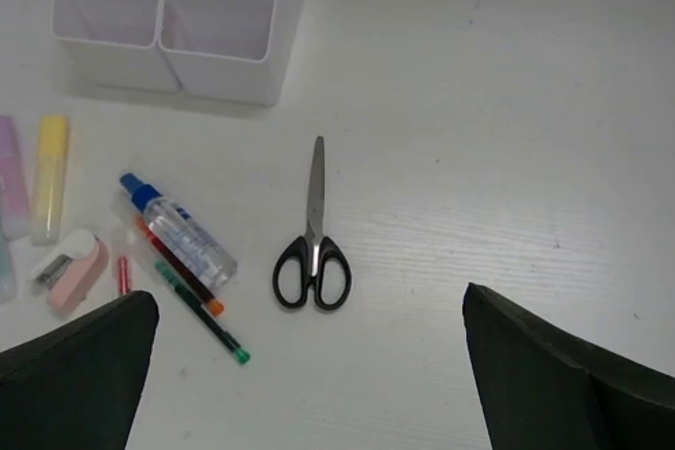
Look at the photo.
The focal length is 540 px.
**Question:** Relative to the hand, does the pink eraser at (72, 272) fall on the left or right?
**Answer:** From what I can see, left.

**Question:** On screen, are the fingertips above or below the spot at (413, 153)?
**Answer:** The fingertips appear below the spot at (413, 153) in the picture.

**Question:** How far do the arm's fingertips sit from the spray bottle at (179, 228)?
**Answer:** Around 31.5 cm, I'd say.

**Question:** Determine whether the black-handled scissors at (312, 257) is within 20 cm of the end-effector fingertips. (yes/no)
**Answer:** No

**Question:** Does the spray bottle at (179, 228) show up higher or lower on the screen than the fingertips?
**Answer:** The spray bottle at (179, 228) is higher in the photo.

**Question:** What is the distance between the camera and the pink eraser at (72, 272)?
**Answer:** Looks like 43.3 cm.

